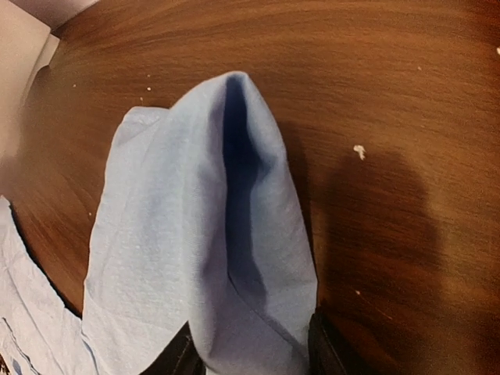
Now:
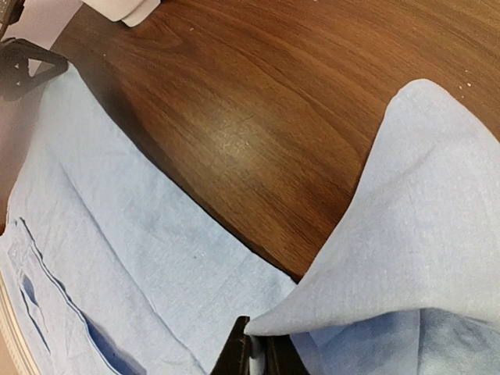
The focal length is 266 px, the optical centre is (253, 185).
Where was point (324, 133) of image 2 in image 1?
[72, 201]
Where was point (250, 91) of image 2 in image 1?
[50, 185]
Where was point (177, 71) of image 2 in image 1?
[30, 184]
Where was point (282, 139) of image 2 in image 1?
[61, 215]
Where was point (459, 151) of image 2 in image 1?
[124, 170]
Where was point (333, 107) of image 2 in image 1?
[74, 178]
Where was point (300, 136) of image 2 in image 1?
[65, 209]
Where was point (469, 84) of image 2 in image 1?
[148, 88]
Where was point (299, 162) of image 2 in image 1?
[67, 228]
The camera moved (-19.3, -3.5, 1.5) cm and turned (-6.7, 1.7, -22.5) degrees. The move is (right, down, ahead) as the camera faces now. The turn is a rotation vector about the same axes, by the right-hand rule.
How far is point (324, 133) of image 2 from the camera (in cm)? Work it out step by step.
In image 1: (72, 201)
Lens distortion: too large to triangulate
Depth ≈ 16.5 cm
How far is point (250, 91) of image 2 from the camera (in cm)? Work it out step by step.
In image 1: (50, 185)
Lens distortion: too large to triangulate
Depth ≈ 19.0 cm
